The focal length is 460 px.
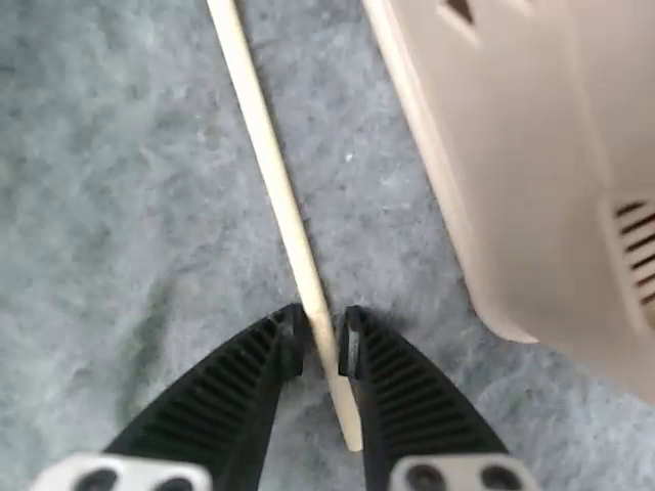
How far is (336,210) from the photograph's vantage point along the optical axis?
0.414 ft

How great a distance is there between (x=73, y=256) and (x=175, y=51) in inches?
2.22

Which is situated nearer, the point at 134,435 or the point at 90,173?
the point at 134,435

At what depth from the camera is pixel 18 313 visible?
0.369 ft

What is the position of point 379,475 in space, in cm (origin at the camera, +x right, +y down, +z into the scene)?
(0.7, 4.0, 8.0)

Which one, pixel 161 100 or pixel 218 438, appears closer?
pixel 218 438

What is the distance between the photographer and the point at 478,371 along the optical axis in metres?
0.137

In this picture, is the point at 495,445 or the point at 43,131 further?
the point at 43,131

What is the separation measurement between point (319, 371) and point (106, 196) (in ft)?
0.236

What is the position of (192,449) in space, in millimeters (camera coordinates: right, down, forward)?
(-25, 36, 81)

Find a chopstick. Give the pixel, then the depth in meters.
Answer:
[261, 134], 0.118 meters

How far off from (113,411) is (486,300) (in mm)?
105

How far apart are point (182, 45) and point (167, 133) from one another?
0.071 ft

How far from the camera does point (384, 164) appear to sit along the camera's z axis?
12.7cm

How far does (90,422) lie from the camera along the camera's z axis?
11.8 centimetres

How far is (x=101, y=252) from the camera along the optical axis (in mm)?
115

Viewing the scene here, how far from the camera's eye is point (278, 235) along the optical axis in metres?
0.124

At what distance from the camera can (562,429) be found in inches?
5.65
